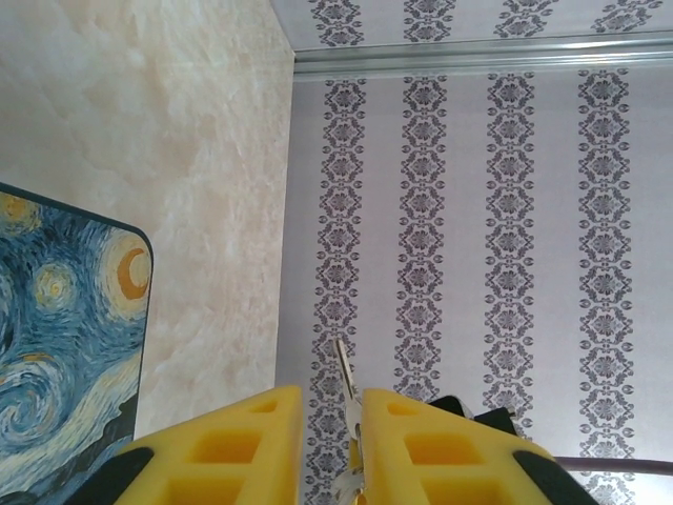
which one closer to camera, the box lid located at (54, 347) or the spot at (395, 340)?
The box lid located at (54, 347), it seems.
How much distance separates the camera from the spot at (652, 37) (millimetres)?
Depth: 603 millimetres.
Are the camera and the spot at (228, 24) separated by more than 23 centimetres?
Yes
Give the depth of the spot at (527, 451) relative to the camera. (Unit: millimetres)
64 millimetres, roughly.
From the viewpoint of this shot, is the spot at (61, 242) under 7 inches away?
Yes
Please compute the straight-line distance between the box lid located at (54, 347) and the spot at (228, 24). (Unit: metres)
0.380 metres or so.
